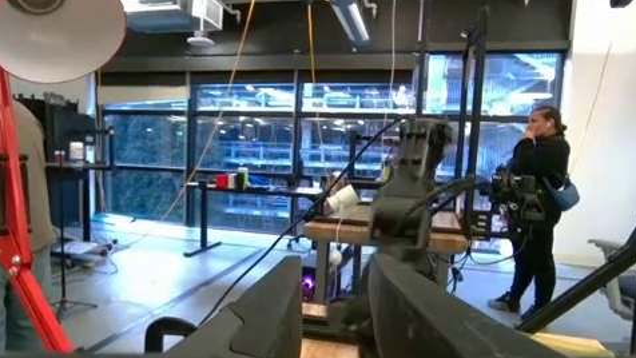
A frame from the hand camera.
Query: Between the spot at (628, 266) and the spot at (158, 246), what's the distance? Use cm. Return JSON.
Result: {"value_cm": 481}
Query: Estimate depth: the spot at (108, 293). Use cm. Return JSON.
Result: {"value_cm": 331}
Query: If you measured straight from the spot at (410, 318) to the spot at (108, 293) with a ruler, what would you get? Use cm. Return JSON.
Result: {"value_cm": 375}
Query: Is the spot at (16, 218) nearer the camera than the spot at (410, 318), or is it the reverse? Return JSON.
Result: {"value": "spot at (410, 318)"}
